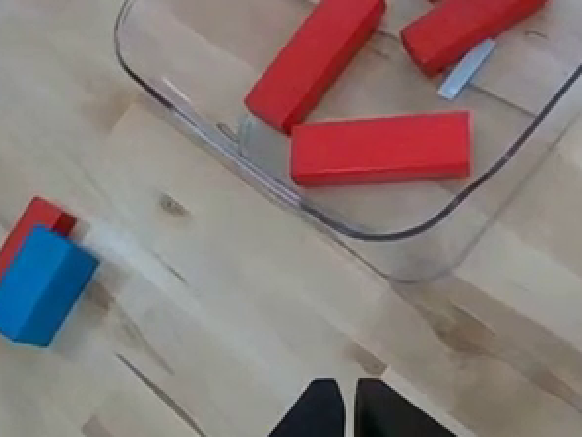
<question>If tape were laid horizontally from the left edge of the picture, which would it reach using less tape, the blue block @ (50,274) or the red block @ (337,28)?</question>
<answer>the blue block</answer>
<question>If rows were numbered upward starting from the bottom edge, which of the blue block @ (50,274) or the red block @ (337,28) would be in a lower-numbered row?</question>
<answer>the blue block</answer>
<question>After a 90-degree counterclockwise rotation of the image, is the red block @ (337,28) positioned below or above the blue block @ (50,274)?</question>
<answer>above</answer>
